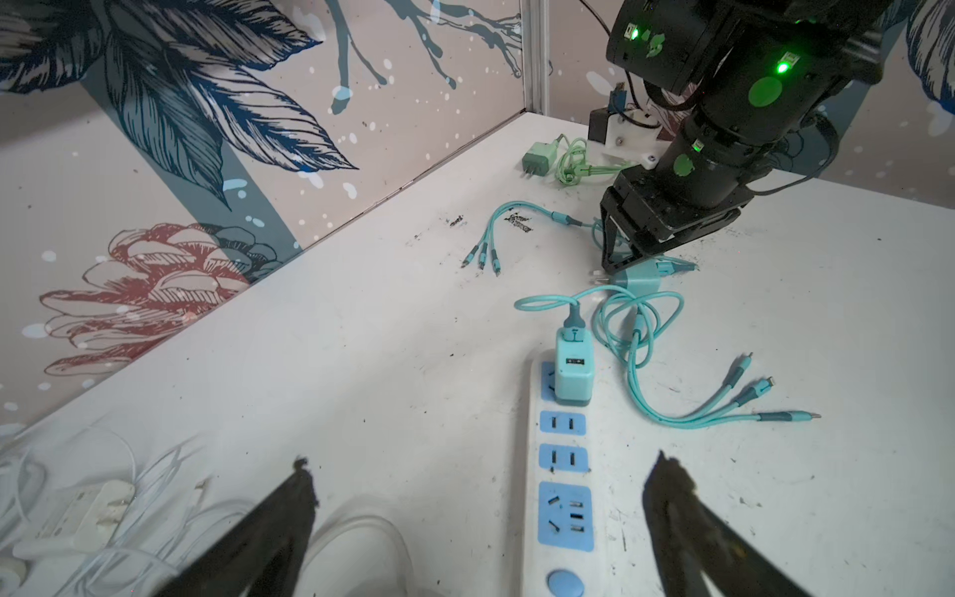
### my fingertips and the white power strip at pixel x=565, y=536: how far apart? Use mm. Roughly is fine.
159 mm

